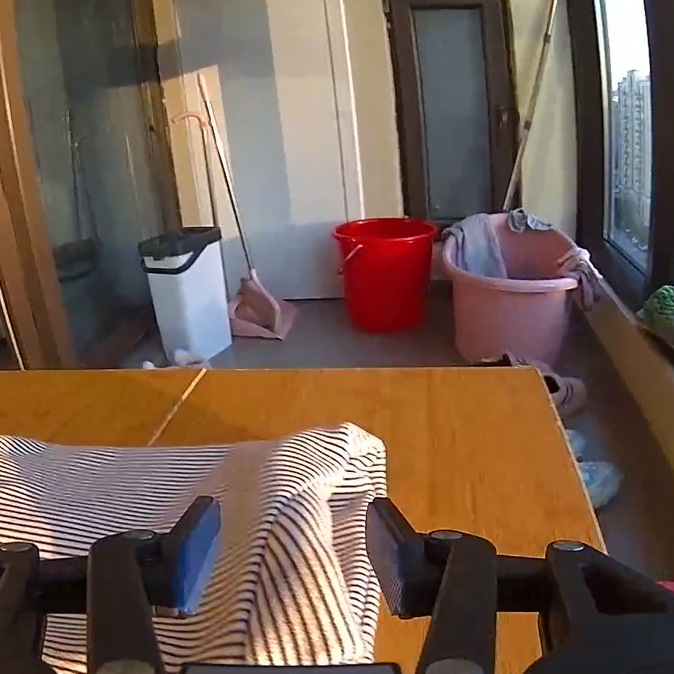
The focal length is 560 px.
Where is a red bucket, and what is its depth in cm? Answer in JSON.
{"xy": [385, 254], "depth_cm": 160.6}
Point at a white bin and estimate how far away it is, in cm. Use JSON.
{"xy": [181, 264], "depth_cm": 151.7}
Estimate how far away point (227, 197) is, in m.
1.816
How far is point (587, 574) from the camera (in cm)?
7.7
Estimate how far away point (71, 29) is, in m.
1.672
